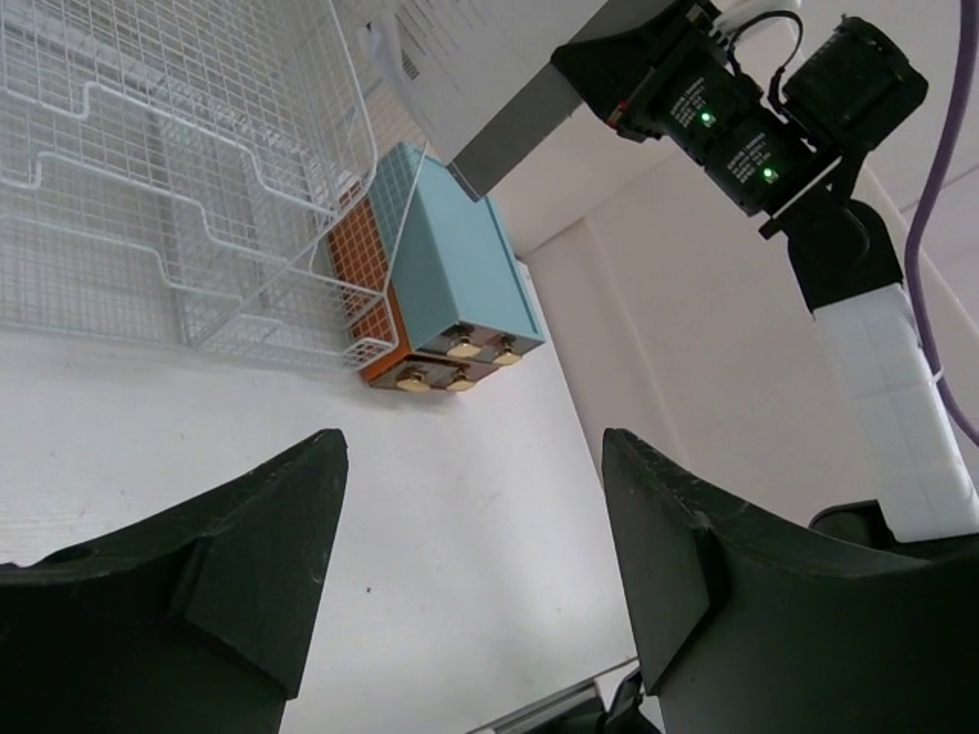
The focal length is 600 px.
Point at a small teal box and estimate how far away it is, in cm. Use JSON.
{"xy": [467, 306], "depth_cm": 60.7}
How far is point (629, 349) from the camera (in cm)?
101.3
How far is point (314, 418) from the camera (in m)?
0.586
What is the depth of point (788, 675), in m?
0.060
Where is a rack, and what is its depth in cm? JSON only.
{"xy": [117, 149], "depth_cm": 54.3}
